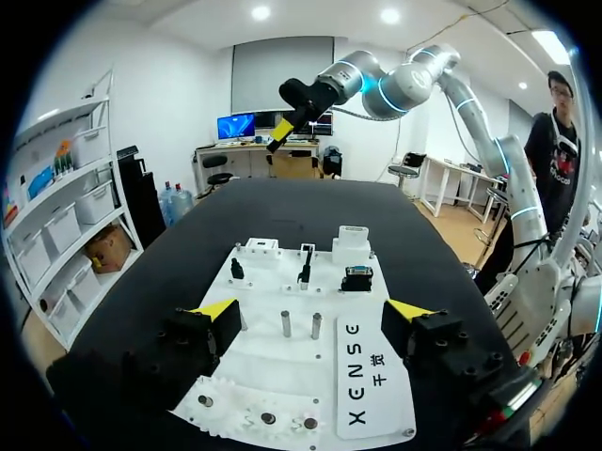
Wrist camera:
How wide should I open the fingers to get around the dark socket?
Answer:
about 3.7 centimeters
